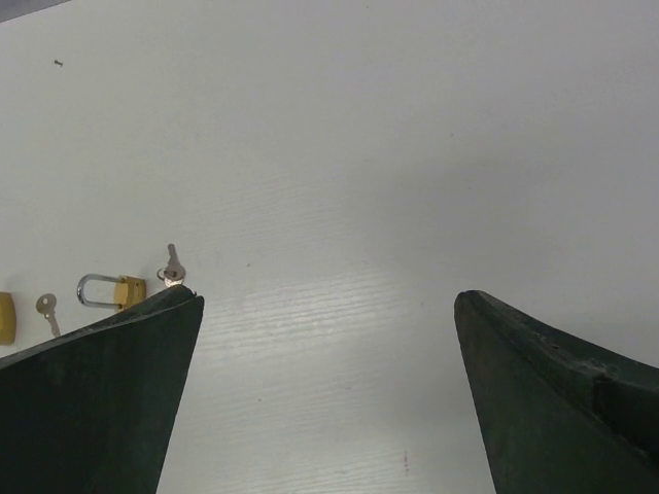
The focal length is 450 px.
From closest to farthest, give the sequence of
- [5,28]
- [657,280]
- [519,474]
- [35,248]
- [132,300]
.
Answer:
1. [519,474]
2. [657,280]
3. [132,300]
4. [35,248]
5. [5,28]

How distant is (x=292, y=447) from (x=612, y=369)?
0.300 meters

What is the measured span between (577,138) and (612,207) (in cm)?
6.0

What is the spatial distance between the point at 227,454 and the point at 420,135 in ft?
0.977

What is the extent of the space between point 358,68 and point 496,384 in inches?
13.17

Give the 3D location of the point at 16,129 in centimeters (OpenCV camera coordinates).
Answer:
(-31.4, -11.9, 44.4)

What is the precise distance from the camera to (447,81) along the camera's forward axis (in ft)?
1.213

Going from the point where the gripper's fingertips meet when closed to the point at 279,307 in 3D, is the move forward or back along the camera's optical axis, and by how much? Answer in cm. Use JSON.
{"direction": "forward", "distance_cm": 21.0}

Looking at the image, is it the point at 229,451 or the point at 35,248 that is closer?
the point at 229,451

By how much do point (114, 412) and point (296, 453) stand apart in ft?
0.893

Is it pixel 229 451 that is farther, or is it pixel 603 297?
pixel 229 451

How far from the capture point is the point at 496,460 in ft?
0.375

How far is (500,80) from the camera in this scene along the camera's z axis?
1.186ft

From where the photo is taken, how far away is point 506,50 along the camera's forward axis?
0.366m

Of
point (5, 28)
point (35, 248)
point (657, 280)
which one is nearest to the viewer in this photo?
point (657, 280)

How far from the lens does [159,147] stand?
40.9 centimetres

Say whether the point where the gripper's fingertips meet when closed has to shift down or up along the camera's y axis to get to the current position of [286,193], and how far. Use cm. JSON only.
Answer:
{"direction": "up", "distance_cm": 6.2}

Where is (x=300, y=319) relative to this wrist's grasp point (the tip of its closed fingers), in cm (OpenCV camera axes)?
(-2.2, 4.0, 20.5)

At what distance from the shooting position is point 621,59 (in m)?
0.347

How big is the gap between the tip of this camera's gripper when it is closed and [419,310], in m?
0.204

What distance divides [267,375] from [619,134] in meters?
0.331

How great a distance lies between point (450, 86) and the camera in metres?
0.368

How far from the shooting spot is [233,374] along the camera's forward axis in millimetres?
356

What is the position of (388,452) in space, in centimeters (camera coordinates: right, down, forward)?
(4.3, 15.0, 32.4)

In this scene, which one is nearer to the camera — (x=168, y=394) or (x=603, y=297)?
(x=168, y=394)

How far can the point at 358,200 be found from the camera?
0.364m

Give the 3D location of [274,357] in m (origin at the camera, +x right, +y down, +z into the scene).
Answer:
(-0.043, 0.088, 0.353)
